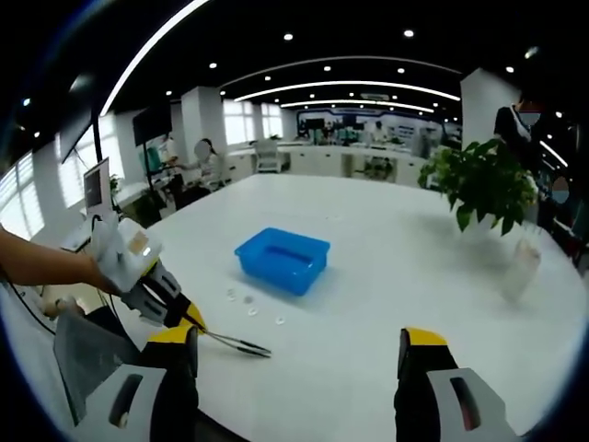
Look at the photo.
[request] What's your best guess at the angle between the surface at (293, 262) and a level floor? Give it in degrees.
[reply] 1°.
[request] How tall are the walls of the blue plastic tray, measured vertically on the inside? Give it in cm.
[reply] 5.0cm.
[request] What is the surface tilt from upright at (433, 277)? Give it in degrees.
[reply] 90°.
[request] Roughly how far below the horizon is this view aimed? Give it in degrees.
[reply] 26°.
